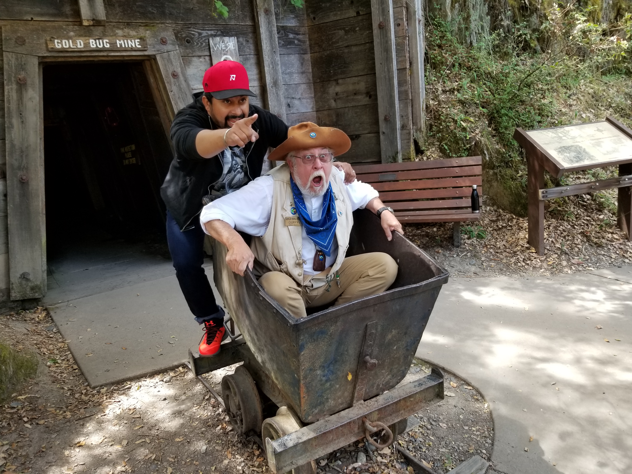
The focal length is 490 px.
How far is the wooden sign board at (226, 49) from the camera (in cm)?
518.8
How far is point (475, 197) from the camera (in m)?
5.387
